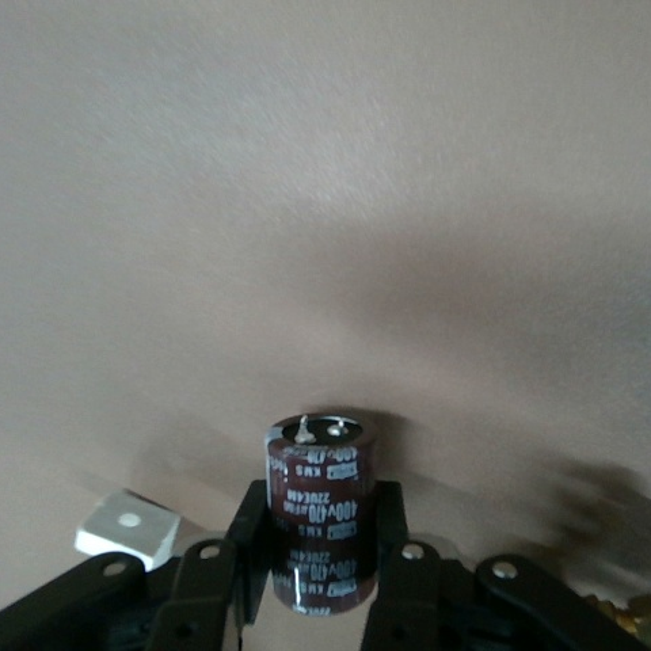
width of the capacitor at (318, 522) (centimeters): 2.8
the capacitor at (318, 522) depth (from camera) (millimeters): 135
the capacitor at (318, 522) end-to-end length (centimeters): 5.4
